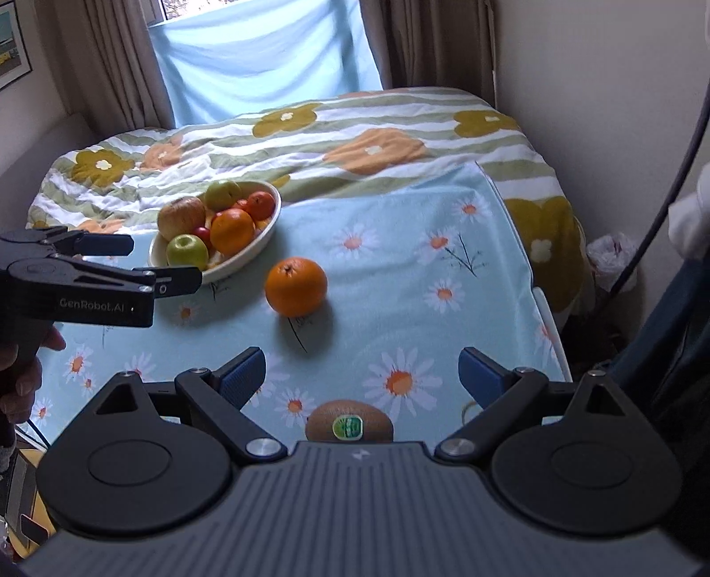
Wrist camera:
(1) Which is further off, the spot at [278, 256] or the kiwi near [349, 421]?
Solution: The spot at [278, 256]
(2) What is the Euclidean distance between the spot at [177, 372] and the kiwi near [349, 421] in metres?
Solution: Around 0.204 m
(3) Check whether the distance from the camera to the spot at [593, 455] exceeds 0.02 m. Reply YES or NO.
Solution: YES
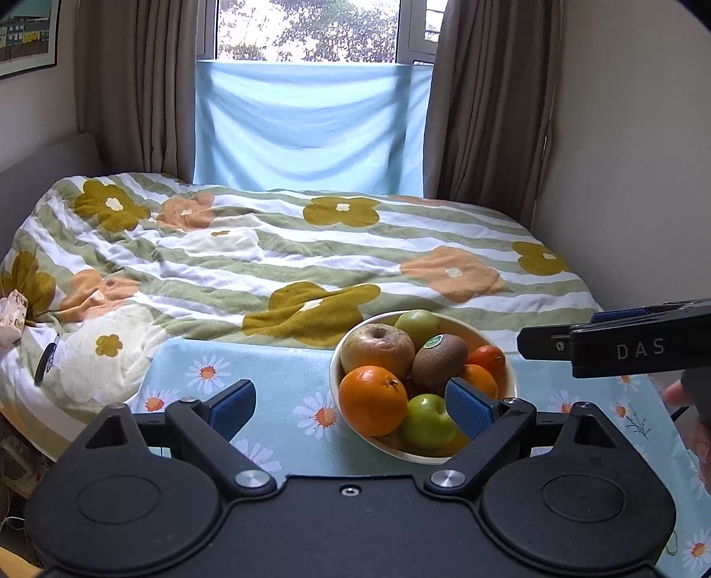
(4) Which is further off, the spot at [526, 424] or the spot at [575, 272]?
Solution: The spot at [575, 272]
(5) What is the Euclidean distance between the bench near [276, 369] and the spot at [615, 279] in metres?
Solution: Around 1.118 m
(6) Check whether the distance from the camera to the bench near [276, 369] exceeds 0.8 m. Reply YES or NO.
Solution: NO
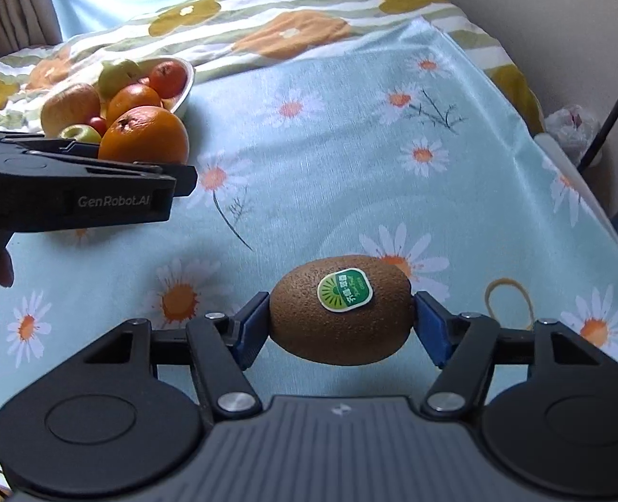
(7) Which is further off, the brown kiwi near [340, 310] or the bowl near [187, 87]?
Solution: The bowl
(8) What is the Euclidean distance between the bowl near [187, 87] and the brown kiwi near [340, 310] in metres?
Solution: Around 0.272 m
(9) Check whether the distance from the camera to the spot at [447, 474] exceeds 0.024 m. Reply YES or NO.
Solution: YES
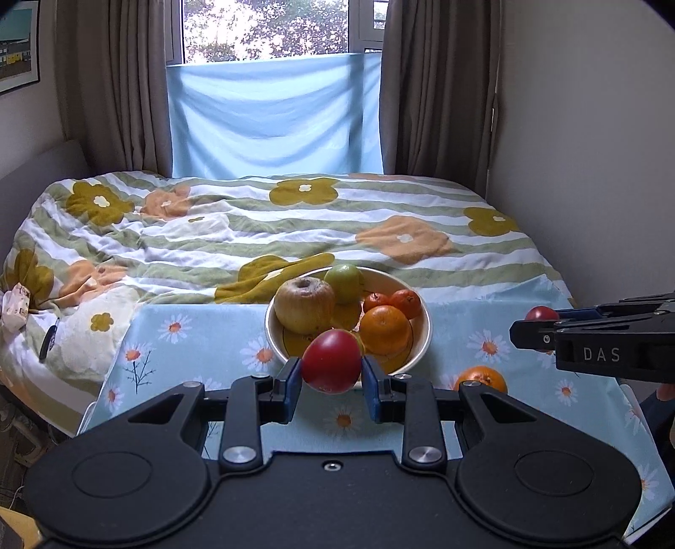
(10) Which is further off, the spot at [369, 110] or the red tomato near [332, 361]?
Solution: The spot at [369, 110]
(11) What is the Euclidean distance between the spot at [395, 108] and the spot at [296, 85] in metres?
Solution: Around 0.509 m
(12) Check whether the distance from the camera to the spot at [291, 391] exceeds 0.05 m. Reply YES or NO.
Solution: YES
